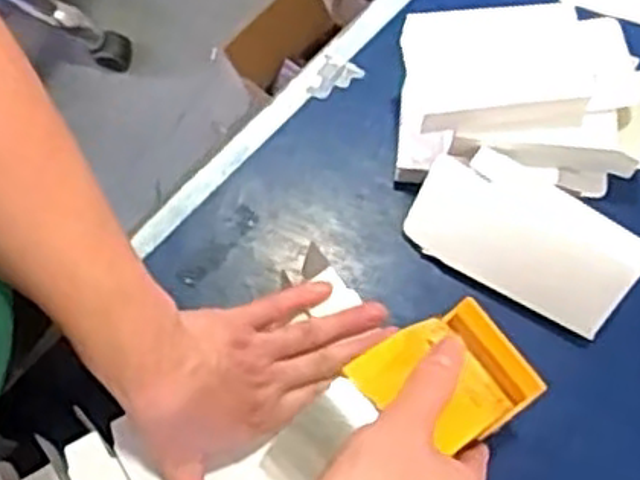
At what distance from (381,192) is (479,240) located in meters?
0.088

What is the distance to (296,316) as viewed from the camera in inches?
22.61

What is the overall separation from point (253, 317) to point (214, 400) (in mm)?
71

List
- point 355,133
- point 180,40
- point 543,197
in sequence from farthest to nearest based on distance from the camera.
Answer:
point 180,40, point 355,133, point 543,197

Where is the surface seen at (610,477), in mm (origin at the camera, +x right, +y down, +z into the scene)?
(199, 163, 640)

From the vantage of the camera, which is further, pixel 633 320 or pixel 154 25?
pixel 154 25

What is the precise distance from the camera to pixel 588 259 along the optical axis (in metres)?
0.613

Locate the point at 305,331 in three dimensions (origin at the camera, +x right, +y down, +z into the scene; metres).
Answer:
(-0.009, 0.055, 0.565)

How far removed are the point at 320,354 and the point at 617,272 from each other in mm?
202

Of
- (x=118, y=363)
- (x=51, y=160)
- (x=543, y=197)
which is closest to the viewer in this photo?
(x=51, y=160)

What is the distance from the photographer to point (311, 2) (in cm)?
131.4

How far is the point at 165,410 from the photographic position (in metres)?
0.493

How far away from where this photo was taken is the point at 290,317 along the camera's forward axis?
57.0cm

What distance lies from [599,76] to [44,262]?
1.318ft

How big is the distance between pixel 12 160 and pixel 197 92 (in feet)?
3.978

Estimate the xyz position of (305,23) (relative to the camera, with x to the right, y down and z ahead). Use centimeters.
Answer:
(-2.0, -29.8, 131.1)

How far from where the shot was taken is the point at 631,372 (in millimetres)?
656

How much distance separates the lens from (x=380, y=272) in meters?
0.664

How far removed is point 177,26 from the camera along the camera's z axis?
1603mm

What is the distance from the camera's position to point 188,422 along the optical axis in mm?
505

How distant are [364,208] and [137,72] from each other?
100.9cm

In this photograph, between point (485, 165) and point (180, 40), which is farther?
point (180, 40)
